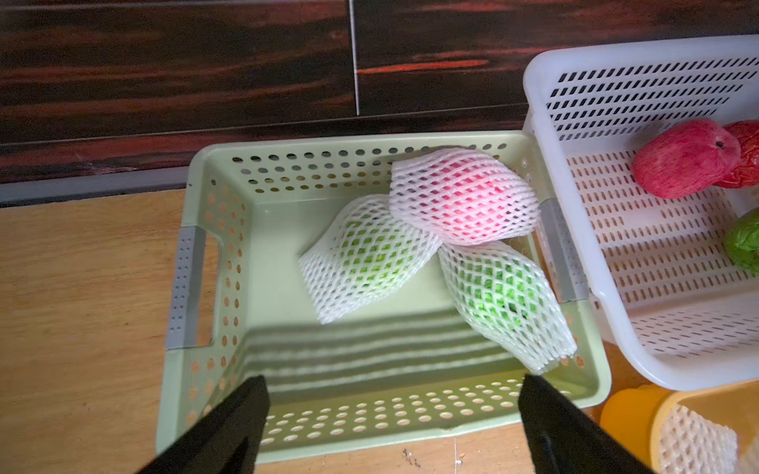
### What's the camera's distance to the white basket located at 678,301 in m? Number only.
0.29

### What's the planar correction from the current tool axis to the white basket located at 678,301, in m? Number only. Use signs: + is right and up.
(0.32, -0.10)

